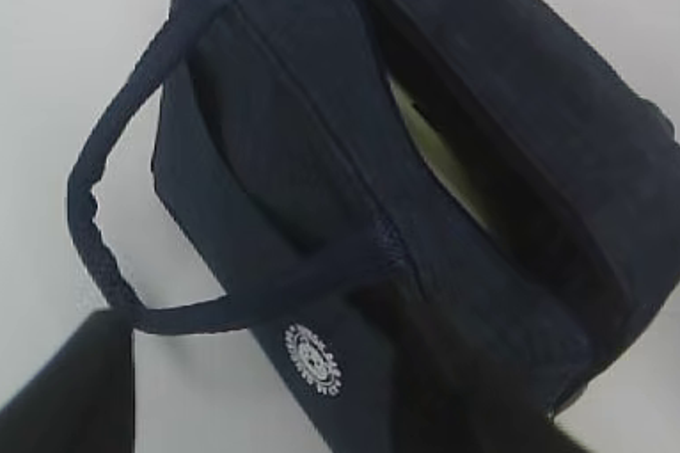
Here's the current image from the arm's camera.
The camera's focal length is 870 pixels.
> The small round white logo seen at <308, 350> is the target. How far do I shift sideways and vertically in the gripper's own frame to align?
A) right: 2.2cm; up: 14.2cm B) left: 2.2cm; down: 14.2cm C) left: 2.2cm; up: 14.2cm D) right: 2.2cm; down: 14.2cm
D
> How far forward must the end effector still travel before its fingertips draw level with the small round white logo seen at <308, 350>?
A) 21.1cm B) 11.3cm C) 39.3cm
A
